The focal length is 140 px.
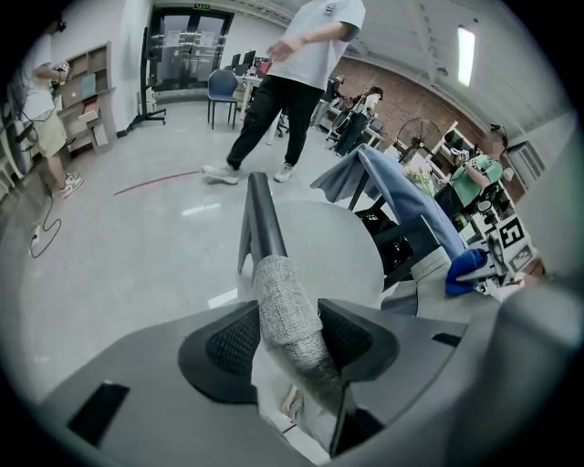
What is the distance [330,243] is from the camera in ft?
1.227

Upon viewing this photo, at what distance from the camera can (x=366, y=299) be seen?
0.320 metres

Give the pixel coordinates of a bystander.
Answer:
(292,73)

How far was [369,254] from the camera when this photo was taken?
0.418 m

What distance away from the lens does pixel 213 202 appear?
2.805ft

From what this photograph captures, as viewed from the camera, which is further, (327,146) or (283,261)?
(327,146)

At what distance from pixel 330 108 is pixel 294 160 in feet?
11.364

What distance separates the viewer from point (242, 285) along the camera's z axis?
0.644m

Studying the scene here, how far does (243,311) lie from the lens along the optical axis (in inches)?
3.01

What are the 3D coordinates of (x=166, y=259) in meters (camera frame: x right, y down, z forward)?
(-0.633, 0.131, 0.565)

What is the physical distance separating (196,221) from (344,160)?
0.851 meters

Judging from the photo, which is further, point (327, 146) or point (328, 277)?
point (327, 146)

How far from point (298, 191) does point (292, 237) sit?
1.008 metres

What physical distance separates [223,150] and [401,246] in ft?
5.822

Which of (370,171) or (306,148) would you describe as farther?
(306,148)

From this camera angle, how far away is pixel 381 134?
2.650 metres

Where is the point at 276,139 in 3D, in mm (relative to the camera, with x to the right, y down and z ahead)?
(-190, -1487, 1888)

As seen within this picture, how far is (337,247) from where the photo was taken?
1.233 ft
